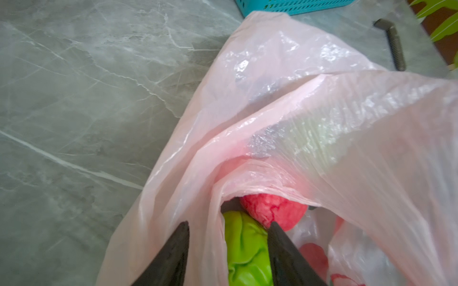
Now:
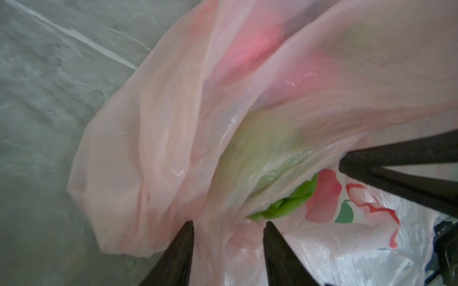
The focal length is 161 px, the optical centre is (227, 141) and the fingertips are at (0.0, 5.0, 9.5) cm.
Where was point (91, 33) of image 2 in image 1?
[114, 171]
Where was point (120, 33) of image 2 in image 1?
[133, 164]
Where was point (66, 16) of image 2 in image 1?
[98, 163]
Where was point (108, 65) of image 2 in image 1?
[125, 192]
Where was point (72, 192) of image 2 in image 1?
out of view
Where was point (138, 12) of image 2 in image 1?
[146, 144]
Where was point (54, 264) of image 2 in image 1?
out of view
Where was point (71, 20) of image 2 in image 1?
[100, 165]
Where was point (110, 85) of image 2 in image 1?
[127, 207]
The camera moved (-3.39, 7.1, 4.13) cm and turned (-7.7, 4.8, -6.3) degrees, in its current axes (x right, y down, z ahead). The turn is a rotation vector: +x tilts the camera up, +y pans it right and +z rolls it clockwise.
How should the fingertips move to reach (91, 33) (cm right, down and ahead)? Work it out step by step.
Match in image 1: (114, 171)
Lens distortion: small, but non-square pixels can throw off triangulation
Depth ≈ 12.4 cm
Right of the camera ≈ -10.6 cm
Down from the camera ≈ -7.8 cm
From the fingertips = (right, down, depth) - fingertips = (-10.6, -7.8, 12.4) - (0.0, 5.0, 9.5) = (-10.6, -12.8, 2.9) cm
Between the fingers? no
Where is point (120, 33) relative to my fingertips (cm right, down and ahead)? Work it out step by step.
Match in image 1: (133, 164)
Lens distortion: small, but non-square pixels can throw off triangulation
Depth ≈ 13.1 cm
Right of the camera ≈ -8.8 cm
Down from the camera ≈ -8.3 cm
From the fingertips = (right, down, depth) - fingertips = (-8.8, -8.3, 13.1) - (0.0, 5.0, 9.5) = (-8.8, -13.3, 3.6) cm
Between the fingers? no
